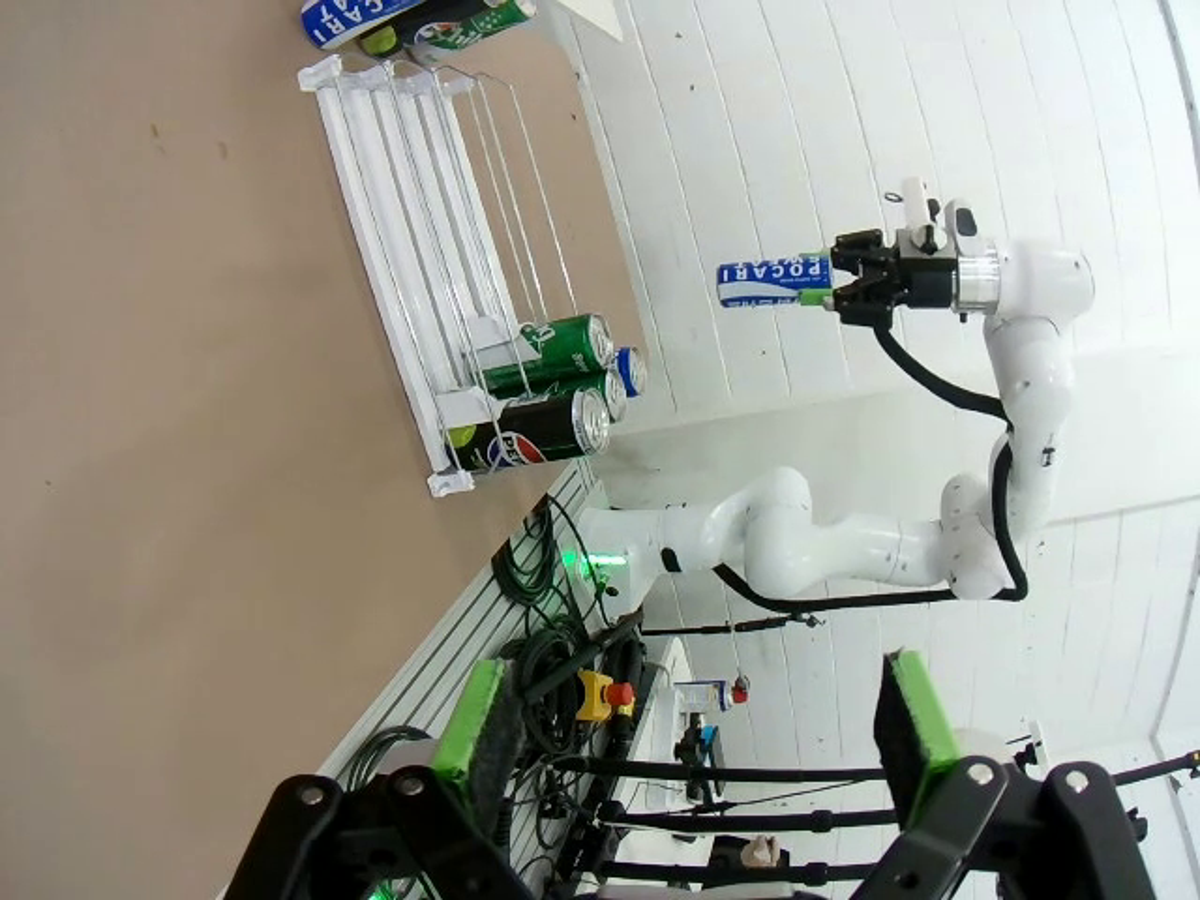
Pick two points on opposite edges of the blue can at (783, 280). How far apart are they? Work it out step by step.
Real size ≈ 13.0 cm
Edge pixels: (716, 283), (831, 278)
Size in the image = √((831 - 716)² + (283 - 278)²) = 115 px
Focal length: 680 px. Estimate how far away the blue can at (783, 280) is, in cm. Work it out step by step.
Distance = focal length × real size / size in the image = 680 × 13.0 / 115 = 76.9 cm
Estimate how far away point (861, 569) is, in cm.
94.1
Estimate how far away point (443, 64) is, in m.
0.644
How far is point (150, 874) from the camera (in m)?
0.264
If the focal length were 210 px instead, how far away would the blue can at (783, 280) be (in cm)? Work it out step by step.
Distance = focal length × real size / size in the image = 210 × 13.0 / 115 = 23.7 cm
